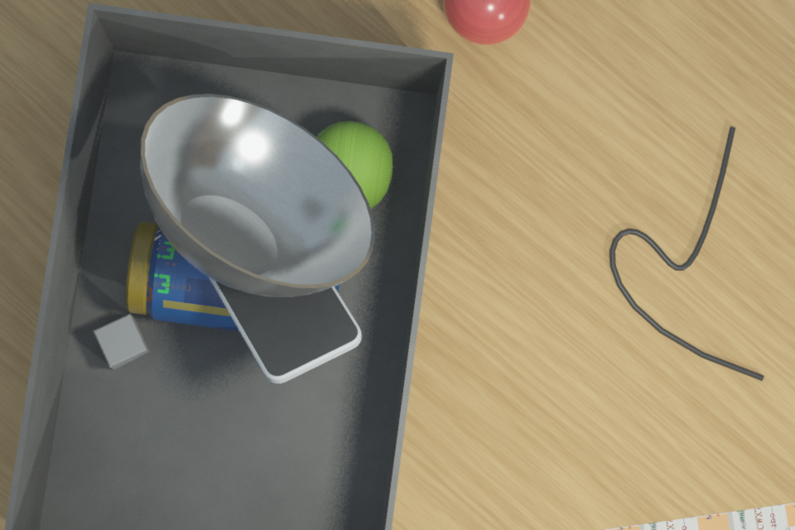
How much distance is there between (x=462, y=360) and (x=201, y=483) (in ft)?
0.713

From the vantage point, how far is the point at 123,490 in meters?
1.294

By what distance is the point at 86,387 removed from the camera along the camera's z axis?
1302 millimetres

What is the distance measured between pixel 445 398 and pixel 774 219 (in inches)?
11.45

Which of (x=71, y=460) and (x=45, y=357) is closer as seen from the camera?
(x=45, y=357)

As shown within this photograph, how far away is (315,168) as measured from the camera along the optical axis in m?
1.248

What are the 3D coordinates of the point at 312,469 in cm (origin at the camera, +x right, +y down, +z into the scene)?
(-6.4, 15.3, 130.1)

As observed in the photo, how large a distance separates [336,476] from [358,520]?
0.037 m

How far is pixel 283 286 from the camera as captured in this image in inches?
44.24

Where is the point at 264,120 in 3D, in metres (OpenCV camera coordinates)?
(-0.095, -0.104, 1.243)

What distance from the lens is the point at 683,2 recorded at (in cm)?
135.9

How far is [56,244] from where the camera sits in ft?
3.933

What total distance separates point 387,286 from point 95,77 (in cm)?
26.8

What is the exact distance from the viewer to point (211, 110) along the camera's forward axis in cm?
122.3

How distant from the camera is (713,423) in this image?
4.328ft

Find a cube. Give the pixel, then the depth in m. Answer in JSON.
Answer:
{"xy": [121, 341], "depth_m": 1.277}
